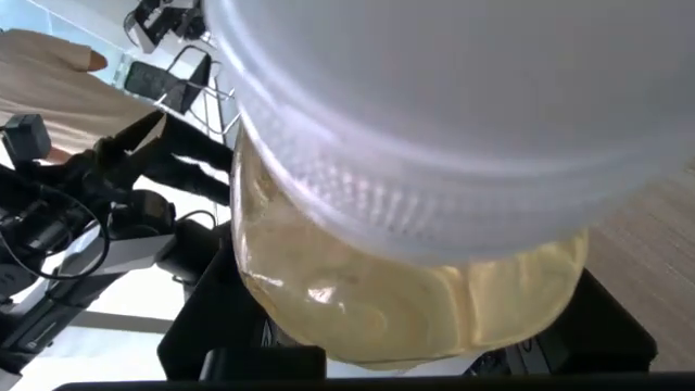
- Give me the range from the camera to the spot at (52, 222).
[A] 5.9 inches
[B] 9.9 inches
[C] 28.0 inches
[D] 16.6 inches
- D
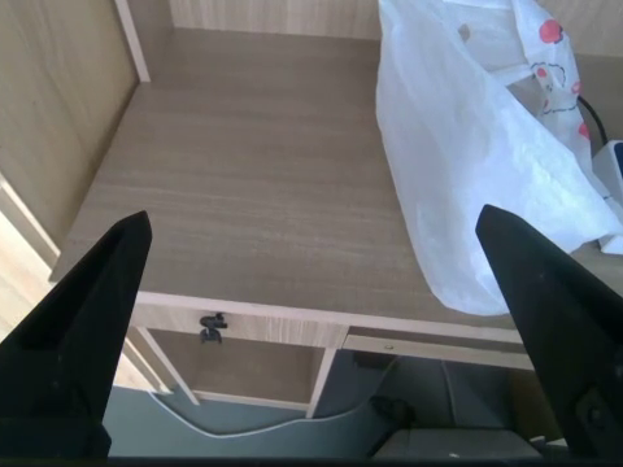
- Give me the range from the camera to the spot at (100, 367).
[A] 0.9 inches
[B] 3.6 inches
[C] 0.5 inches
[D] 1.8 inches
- B
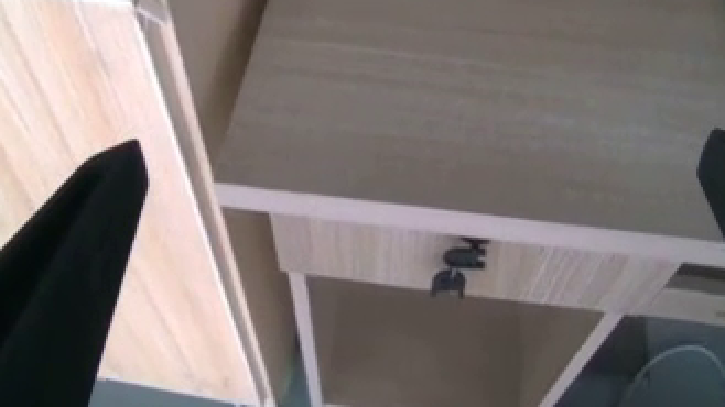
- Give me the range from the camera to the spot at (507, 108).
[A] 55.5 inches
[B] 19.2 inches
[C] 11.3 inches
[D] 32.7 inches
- B
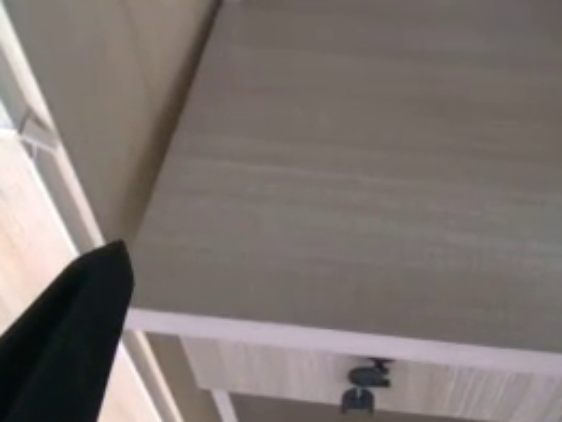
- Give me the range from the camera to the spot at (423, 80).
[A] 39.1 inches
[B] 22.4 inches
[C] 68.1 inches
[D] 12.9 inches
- B
